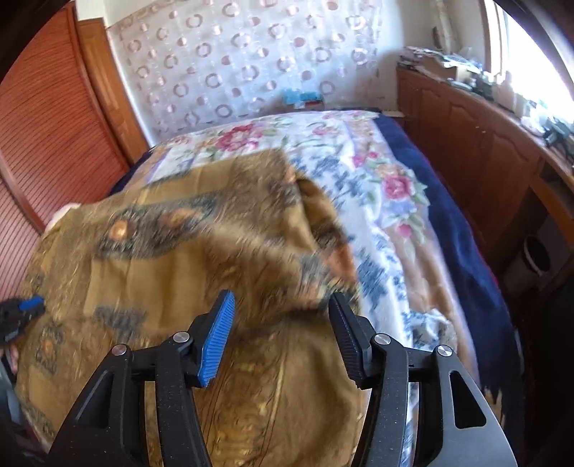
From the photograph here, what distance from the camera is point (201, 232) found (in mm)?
194

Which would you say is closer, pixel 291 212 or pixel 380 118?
pixel 291 212

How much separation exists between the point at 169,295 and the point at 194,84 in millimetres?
2044

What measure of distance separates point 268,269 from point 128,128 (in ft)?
7.527

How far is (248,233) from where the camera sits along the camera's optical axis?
0.584 ft

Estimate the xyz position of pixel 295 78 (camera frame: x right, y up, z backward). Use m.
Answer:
(0.124, 1.332, -1.495)

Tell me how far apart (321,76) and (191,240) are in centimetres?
188.6

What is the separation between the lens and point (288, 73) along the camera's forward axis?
146.7cm

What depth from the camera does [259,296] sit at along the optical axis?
0.146m

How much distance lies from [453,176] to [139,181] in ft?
5.740

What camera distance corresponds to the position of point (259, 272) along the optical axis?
0.153 metres

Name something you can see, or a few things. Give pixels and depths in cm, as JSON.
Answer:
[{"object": "cloth", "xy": [201, 230], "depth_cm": 19.7}]

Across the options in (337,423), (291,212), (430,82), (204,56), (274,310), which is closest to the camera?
(337,423)

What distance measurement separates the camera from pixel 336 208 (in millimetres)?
210

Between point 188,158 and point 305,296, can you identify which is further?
point 188,158

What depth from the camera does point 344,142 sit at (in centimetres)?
84.3

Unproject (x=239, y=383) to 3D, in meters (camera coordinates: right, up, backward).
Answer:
(-0.026, -0.090, -0.114)

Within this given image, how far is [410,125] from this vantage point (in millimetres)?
1425
